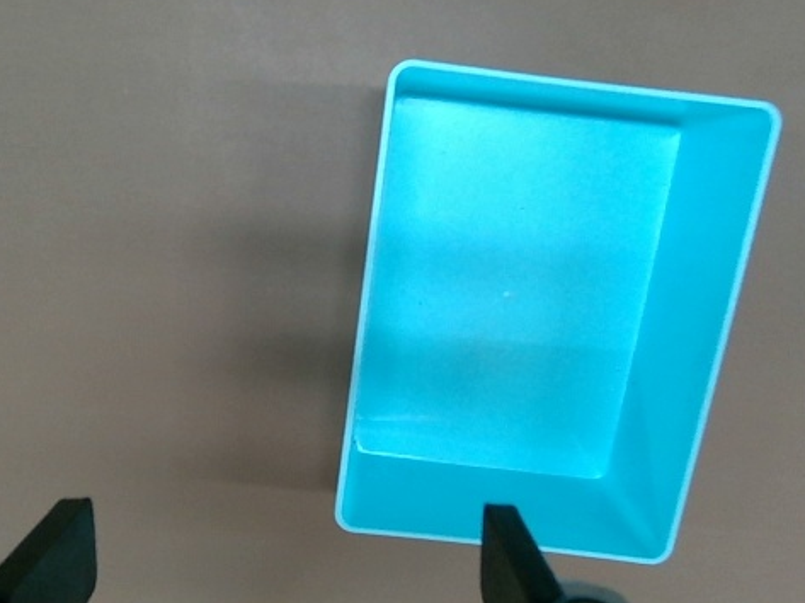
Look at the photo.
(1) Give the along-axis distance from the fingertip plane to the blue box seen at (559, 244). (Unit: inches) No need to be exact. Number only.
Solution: 14
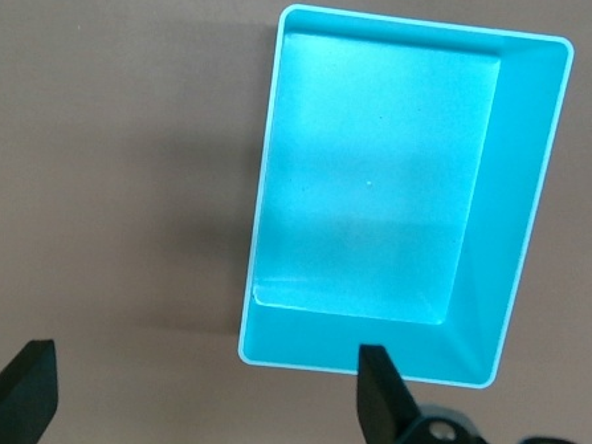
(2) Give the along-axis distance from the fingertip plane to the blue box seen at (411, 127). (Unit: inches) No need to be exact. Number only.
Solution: 14
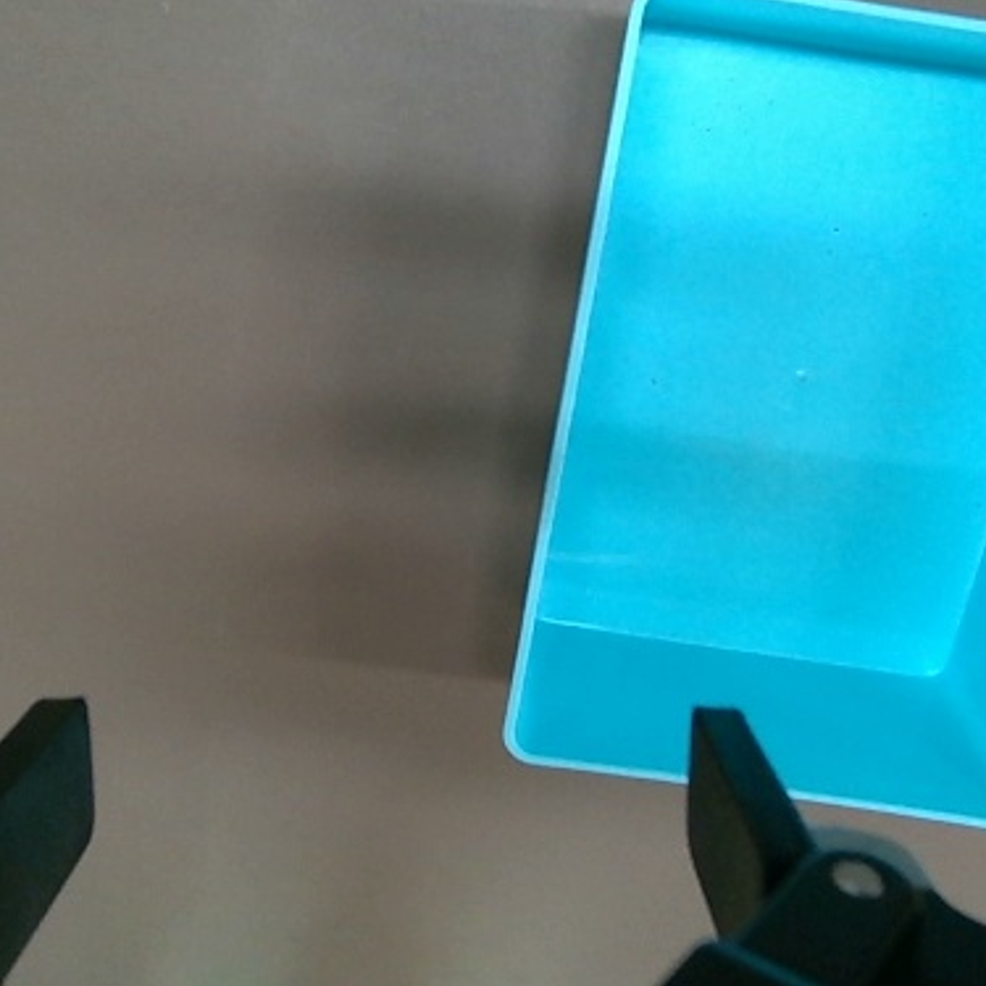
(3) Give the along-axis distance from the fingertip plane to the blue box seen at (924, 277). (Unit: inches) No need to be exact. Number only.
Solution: 12
